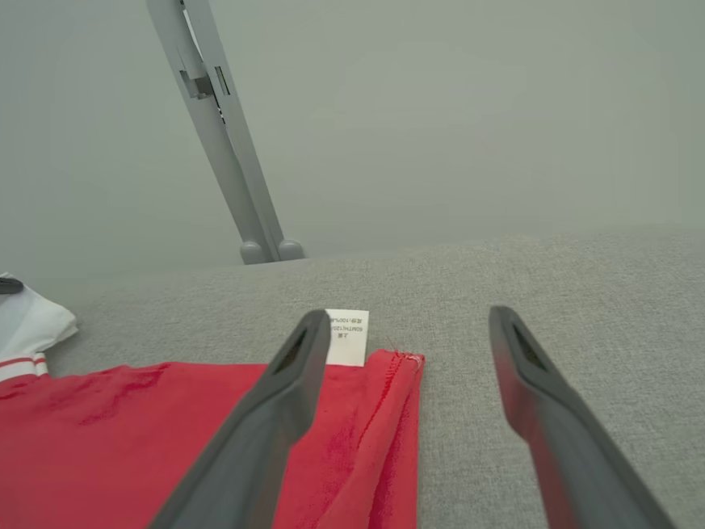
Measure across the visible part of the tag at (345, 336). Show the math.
True size: about 3.2 cm
Edges: (344, 365), (347, 310)
Apparent size = sqrt((347 - 344)^2 + (365 - 310)^2) = 55 px
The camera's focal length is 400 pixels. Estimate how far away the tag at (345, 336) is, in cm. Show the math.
Distance from the camera = focal length * true size / apparent size = 400 * 3.2 / 55 = 23.3 cm
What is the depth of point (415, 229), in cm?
67.8
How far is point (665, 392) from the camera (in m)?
0.204
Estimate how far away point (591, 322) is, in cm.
25.2
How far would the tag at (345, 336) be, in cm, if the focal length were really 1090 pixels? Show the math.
Distance from the camera = focal length * true size / apparent size = 1090 * 3.2 / 55 = 63.4 cm
